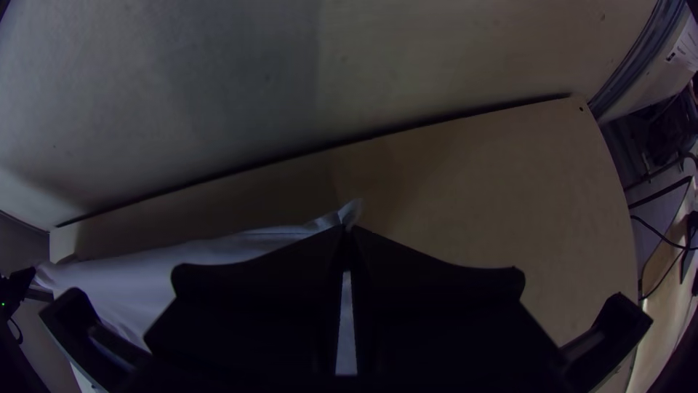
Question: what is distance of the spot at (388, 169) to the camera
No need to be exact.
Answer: Somewhere near 21 cm.

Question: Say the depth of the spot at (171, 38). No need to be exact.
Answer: Maybe 10 cm.

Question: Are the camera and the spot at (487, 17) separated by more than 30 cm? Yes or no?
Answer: No

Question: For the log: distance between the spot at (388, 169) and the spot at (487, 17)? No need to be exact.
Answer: 15 cm

